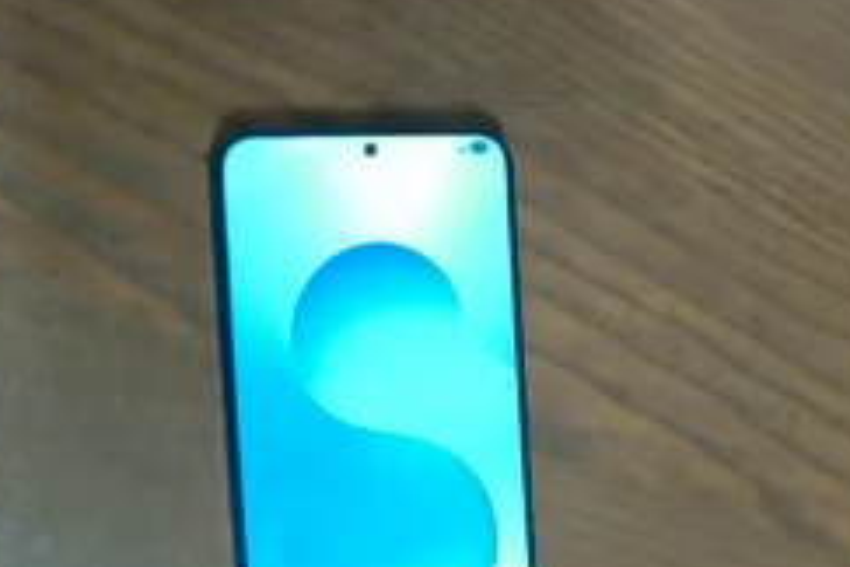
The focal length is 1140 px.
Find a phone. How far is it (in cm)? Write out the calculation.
Position in the image: (362, 204)
Opposite edges: (232, 458), (525, 440)
Size in the image = sqrt((525 - 232)**2 + (458 - 440)**2) = 294 px
Actual size ~ 7.3 cm
Depth = focal length * actual size / size in the image = 1140 * 7.3 / 294 = 28.3 cm
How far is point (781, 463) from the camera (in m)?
0.34
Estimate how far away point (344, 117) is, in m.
0.28
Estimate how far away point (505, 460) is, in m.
0.29
